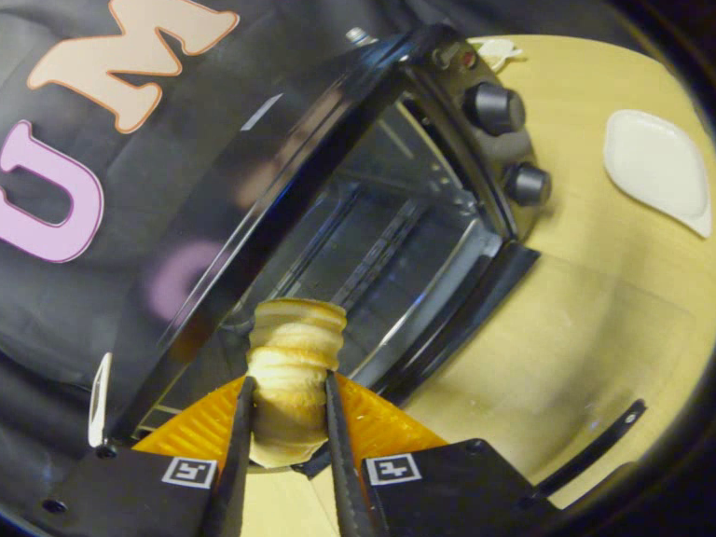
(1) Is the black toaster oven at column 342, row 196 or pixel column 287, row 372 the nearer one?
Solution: pixel column 287, row 372
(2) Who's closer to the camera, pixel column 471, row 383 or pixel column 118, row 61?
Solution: pixel column 471, row 383
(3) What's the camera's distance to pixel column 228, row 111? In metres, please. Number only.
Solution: 0.448
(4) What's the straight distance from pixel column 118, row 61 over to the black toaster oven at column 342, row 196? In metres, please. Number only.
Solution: 0.497
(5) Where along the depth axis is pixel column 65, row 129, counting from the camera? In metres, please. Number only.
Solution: 0.287
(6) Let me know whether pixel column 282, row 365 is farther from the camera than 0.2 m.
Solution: no
